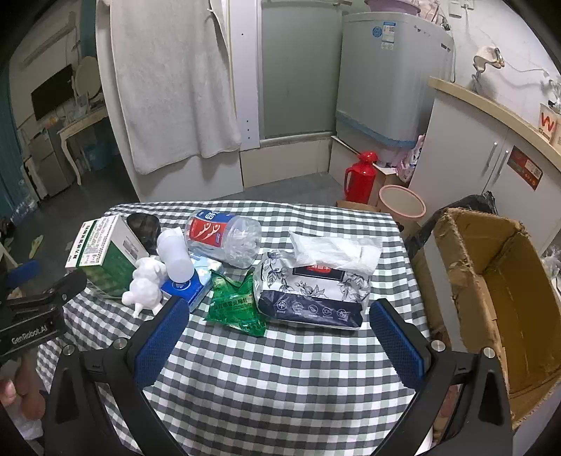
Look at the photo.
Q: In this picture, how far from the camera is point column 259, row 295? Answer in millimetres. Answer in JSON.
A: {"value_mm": 207}
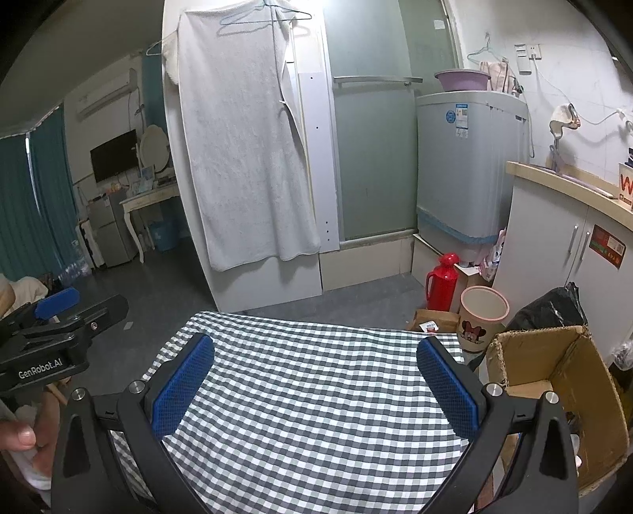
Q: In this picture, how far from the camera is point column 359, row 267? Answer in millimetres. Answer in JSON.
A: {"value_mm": 1417}
